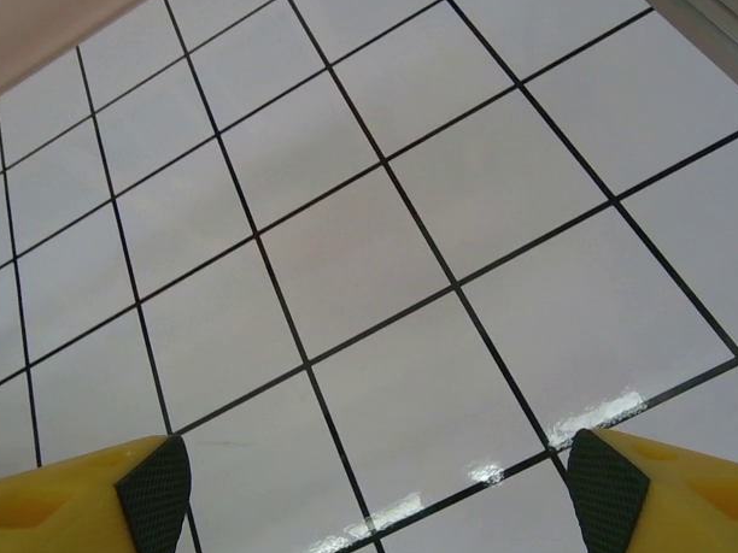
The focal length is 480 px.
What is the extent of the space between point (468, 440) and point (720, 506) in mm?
183

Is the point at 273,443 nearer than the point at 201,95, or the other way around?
the point at 273,443

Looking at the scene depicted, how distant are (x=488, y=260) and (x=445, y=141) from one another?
0.088 metres

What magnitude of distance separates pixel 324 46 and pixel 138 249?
0.210 meters

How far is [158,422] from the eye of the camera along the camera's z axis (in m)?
0.300

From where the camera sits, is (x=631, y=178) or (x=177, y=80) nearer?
(x=631, y=178)

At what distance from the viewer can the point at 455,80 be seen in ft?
1.060

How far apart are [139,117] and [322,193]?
0.646ft

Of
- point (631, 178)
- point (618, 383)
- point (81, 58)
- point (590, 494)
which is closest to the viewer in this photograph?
point (590, 494)

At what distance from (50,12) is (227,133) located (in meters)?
0.262

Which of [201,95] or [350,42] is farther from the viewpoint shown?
[201,95]

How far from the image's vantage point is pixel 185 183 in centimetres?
36.1

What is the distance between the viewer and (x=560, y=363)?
0.807 ft

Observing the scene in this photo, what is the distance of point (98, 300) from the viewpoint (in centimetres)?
34.7

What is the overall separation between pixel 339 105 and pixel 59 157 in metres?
0.259

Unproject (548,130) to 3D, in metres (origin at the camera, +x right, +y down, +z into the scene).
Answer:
(0.110, -0.089, 0.292)

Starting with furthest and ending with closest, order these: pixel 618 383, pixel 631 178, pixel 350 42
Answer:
pixel 350 42 > pixel 631 178 > pixel 618 383

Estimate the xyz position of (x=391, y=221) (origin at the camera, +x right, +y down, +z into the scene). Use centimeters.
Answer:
(1.4, -3.5, 30.1)

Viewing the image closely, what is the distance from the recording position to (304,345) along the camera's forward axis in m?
0.290

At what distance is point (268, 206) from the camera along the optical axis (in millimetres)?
332

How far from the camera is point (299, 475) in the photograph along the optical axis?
26.4 cm

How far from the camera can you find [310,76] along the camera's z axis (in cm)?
36.1

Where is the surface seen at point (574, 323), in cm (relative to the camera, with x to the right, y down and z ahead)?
(10.9, 2.5, 25.1)
